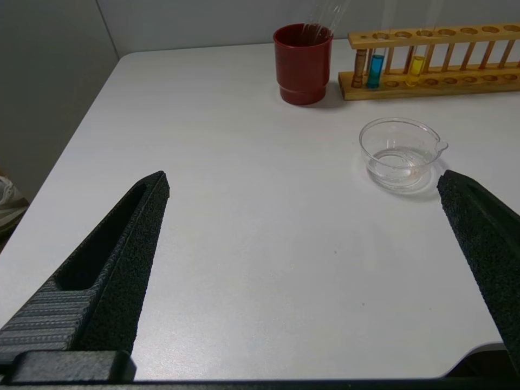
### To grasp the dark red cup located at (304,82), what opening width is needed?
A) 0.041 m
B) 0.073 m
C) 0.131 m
B)

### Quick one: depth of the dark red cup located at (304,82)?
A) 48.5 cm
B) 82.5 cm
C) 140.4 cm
A)

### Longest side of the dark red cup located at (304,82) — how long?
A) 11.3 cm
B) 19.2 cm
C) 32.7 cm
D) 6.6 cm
A)

